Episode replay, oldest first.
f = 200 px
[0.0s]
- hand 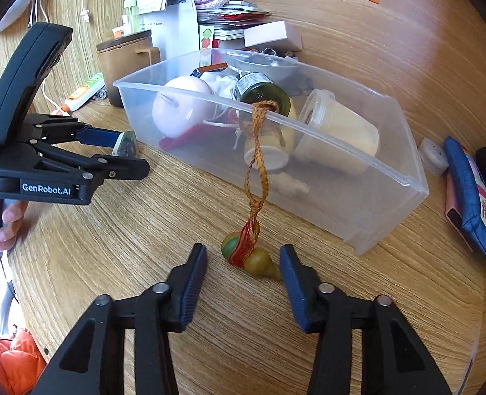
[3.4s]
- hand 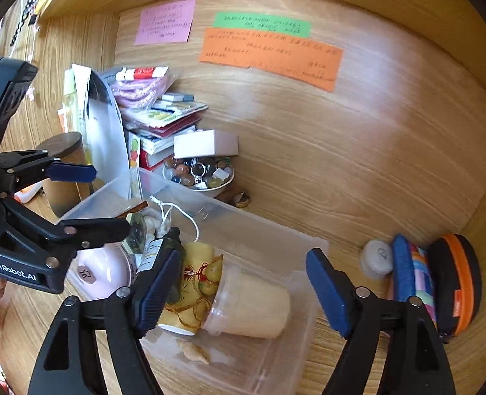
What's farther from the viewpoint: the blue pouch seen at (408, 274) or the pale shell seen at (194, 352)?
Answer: The blue pouch is the farther one.
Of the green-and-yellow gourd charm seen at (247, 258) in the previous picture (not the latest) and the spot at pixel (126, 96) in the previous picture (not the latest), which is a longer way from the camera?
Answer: The spot at pixel (126, 96) in the previous picture (not the latest) is further away.
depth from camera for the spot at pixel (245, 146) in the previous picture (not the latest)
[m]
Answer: About 0.123 metres from the camera.
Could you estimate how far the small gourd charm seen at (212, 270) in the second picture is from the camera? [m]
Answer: 0.162 metres or so.
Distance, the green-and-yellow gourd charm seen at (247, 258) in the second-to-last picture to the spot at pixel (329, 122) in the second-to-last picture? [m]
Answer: Just about 0.107 metres.
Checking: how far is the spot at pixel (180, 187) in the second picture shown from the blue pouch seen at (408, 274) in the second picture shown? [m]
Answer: approx 0.317 metres
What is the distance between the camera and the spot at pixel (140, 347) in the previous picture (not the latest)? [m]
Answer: Looks like 0.043 metres.
